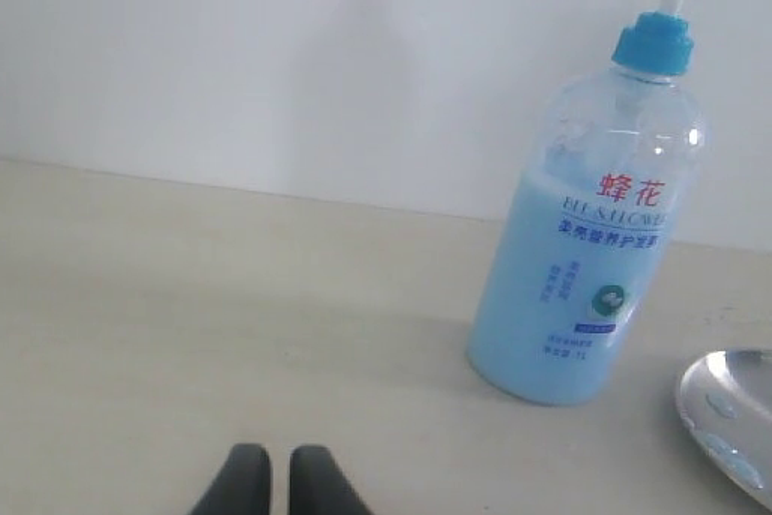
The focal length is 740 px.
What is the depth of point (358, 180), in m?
0.673
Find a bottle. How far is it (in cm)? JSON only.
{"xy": [580, 255], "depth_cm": 40.3}
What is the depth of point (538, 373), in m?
0.446
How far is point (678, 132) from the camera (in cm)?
37.6
